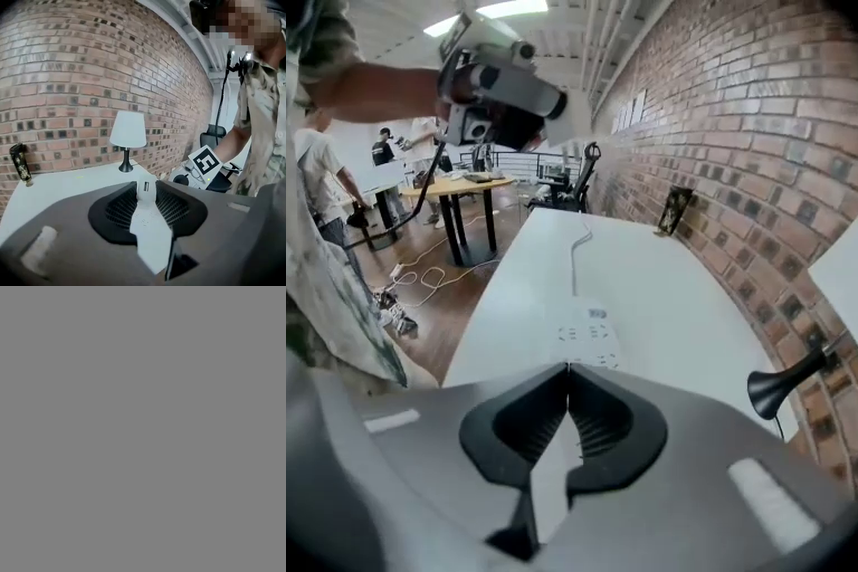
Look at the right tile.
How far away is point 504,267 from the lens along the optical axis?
33.0 centimetres

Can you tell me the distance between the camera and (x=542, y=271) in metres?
0.339

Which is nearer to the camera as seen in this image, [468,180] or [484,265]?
[468,180]

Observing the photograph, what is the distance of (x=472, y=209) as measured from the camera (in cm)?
258.4

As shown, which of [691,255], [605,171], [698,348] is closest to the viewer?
[698,348]

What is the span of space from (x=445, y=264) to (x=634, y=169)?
196.0 centimetres

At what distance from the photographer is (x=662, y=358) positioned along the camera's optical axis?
22.8cm

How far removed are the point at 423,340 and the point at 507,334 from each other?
1168mm

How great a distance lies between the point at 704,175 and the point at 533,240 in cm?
65.7

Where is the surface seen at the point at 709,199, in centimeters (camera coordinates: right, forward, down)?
(47.8, 45.0, -29.5)

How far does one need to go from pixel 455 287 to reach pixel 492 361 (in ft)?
4.633

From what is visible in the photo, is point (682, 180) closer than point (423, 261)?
Yes

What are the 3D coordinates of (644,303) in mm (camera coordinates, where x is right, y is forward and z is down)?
(141, 311, 34)

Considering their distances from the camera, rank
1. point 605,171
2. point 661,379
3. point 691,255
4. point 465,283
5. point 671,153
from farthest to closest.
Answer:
point 605,171 > point 465,283 > point 671,153 > point 691,255 > point 661,379

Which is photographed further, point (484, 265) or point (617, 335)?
point (484, 265)

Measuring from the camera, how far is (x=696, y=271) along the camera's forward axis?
448 millimetres

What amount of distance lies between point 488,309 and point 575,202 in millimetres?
1724

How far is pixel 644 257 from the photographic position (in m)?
0.450

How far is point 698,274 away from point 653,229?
0.967 feet

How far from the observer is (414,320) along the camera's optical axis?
968 mm

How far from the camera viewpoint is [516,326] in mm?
235

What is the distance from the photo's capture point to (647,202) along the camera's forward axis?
3.080 feet

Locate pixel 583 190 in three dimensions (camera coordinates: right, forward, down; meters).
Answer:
(0.129, 1.656, -1.021)
